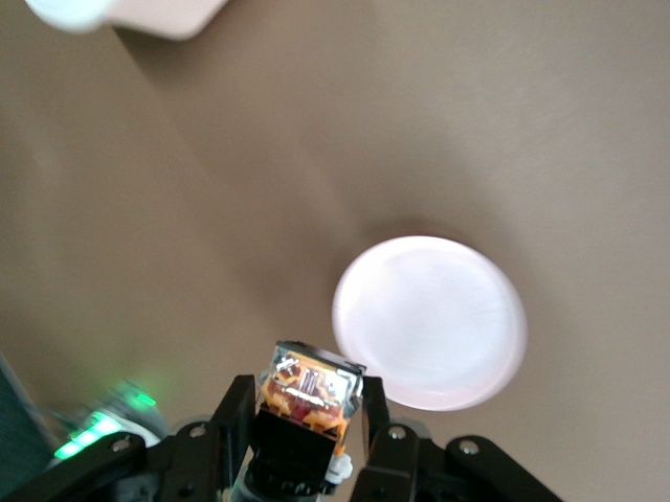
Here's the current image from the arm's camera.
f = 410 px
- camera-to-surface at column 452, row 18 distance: 36.1 centimeters
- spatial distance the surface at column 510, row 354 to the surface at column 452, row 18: 31.7 centimeters
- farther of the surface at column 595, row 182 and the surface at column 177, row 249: the surface at column 177, row 249
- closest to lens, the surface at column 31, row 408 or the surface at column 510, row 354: the surface at column 510, row 354
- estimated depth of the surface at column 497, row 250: 38.7 centimeters
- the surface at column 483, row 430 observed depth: 42.7 centimeters
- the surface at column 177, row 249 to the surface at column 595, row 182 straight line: 46.4 centimeters
